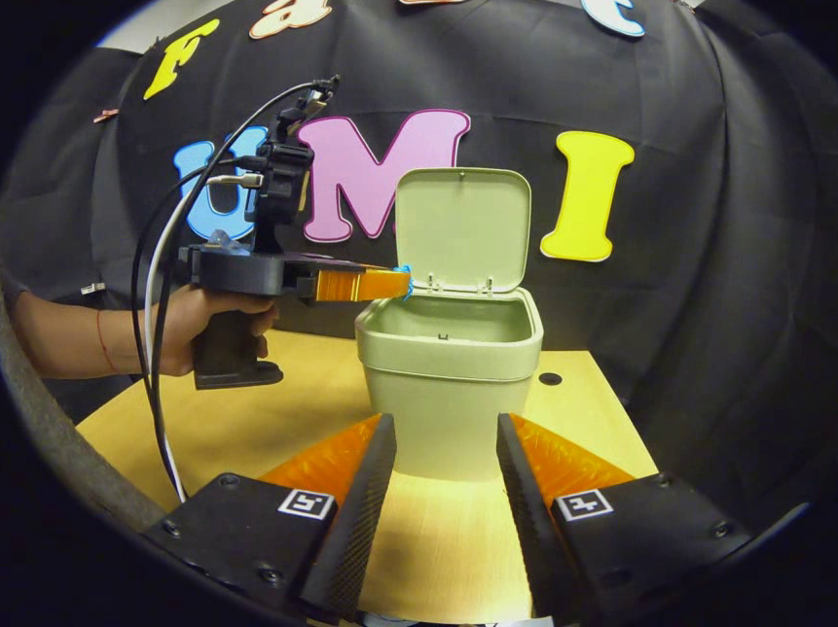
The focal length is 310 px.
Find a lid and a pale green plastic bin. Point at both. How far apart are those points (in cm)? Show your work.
Lid: at (461, 205), depth ≈ 42.7 cm
Pale green plastic bin: at (449, 343), depth ≈ 28.9 cm
Difference in the image plane ≈ 19.2 cm
Depth difference = 42.7 − 28.9 = 13.8 cm
Distance = √(difference in the image plane² + depth difference²) = √(19.2² + 13.8²) = 23.6 cm
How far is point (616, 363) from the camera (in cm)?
74.8
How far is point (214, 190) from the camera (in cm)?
56.1
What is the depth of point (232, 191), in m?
0.572
